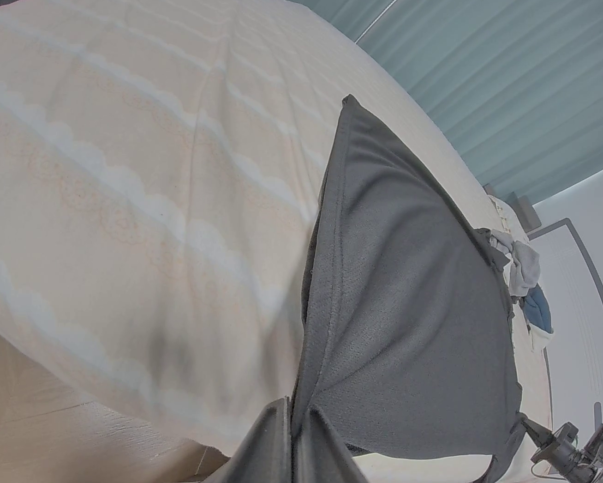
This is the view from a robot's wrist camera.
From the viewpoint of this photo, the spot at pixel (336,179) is 211 mm away.
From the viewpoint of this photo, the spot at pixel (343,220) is 190 mm away.
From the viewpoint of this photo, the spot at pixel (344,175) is 222 mm away.
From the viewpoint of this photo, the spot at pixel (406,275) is 207 mm away.
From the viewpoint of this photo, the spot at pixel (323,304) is 127 mm away.
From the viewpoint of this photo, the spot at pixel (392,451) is 123 mm away.
